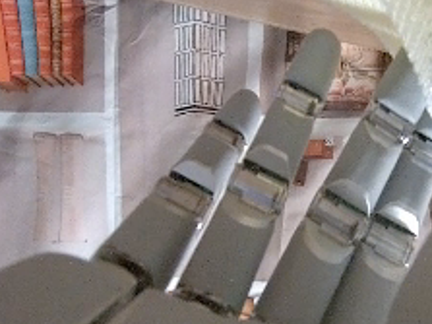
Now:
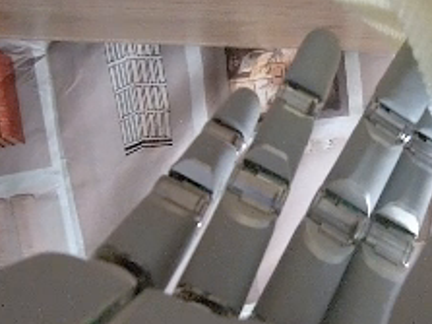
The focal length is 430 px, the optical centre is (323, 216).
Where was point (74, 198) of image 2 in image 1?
[120, 148]
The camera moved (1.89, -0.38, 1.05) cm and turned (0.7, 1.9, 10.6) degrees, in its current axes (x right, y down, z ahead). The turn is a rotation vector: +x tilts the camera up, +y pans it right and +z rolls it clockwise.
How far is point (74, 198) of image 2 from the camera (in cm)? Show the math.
In image 1: (120, 148)
Lens distortion: small, but non-square pixels can throw off triangulation
Depth ~ 53.1 cm
